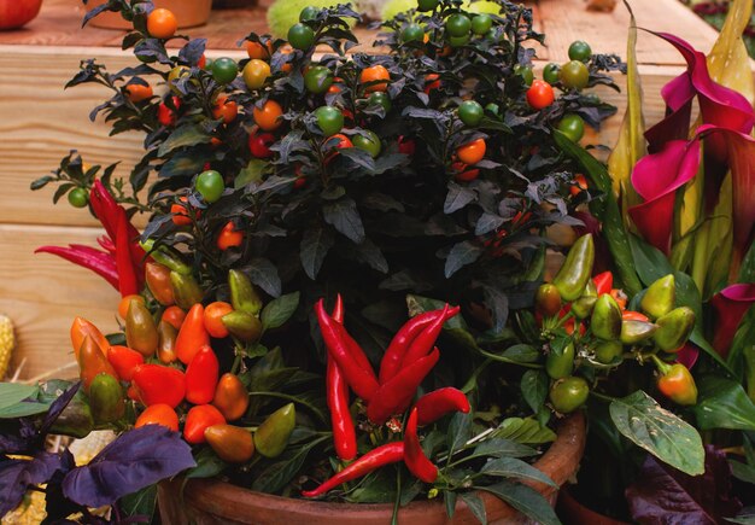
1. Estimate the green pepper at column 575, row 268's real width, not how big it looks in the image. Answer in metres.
0.017 m
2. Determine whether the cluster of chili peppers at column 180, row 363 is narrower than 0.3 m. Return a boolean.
true
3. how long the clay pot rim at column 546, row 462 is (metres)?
0.226 m
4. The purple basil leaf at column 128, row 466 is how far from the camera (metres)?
0.645 m
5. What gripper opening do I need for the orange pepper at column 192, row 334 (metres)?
0.018 m
